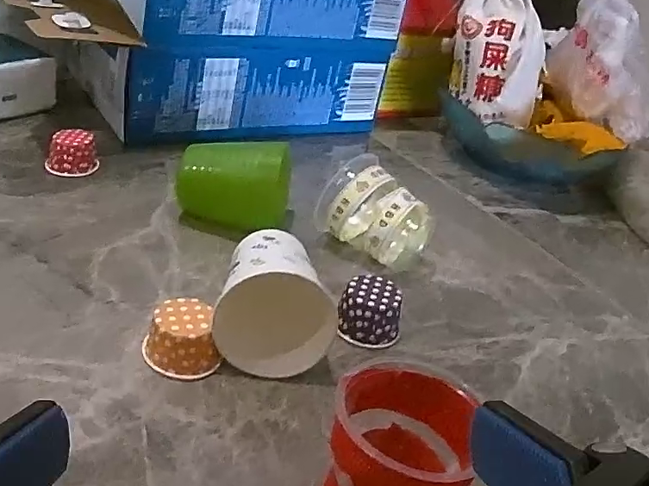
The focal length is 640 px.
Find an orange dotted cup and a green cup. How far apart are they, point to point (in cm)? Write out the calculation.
Orange dotted cup: at (179, 347), depth ≈ 35.5 cm
Green cup: at (227, 183), depth ≈ 47.6 cm
Difference in the image plane ≈ 10.7 cm
Depth difference = 47.6 - 35.5 = 12.1 cm
Distance = √(difference in the image plane² + depth difference²) = √(10.7² + 12.1²) = 16.2 cm
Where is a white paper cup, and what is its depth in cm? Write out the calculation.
Location: (275, 312)
Opposite edges: (223, 288), (334, 326)
Size in the image = √((334 - 223)² + (326 - 288)²) = 117 px
Physical size ≈ 6.6 cm
Depth = focal length × physical size / size in the image = 640 × 6.6 / 117 = 36.1 cm
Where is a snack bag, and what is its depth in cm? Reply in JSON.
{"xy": [500, 47], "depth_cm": 63.0}
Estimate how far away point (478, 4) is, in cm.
65.0
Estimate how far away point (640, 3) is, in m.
0.90
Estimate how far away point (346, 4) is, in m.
0.63
